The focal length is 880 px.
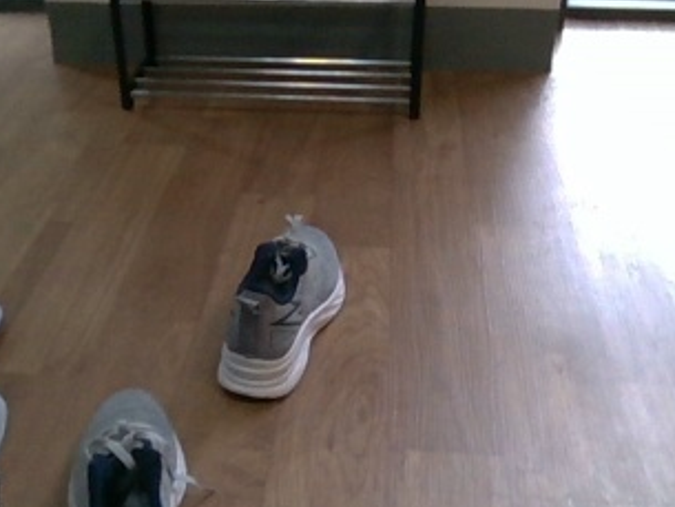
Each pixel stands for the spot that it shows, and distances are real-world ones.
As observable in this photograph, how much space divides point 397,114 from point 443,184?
261 mm

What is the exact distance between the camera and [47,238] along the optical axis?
44.38 inches

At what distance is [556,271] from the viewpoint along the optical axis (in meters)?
1.088

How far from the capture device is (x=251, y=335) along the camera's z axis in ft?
2.863

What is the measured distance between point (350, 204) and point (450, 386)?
0.396 metres

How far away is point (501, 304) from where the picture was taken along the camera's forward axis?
1.023 m

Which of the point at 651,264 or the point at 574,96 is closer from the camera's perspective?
the point at 651,264

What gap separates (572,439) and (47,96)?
1126mm

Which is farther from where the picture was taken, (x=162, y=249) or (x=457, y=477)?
(x=162, y=249)

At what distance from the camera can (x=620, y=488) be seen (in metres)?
0.781

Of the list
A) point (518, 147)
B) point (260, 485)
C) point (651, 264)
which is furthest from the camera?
point (518, 147)

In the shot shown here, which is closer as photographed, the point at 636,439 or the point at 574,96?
the point at 636,439

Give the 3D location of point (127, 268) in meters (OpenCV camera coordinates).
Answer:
(-0.258, 0.019, 1.069)

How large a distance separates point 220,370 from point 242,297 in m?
0.080

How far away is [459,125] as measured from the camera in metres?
1.462

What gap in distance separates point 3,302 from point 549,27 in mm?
1092

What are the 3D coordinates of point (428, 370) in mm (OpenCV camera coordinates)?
(93, 122, 914)

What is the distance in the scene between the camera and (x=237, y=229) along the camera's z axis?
45.51 inches

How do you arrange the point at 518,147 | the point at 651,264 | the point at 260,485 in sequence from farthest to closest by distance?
the point at 518,147 > the point at 651,264 > the point at 260,485

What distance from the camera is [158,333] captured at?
3.146 ft

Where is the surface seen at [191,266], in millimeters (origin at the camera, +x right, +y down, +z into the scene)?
(-180, 17, 1078)

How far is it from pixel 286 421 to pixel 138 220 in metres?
0.448

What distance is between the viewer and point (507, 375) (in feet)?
2.989
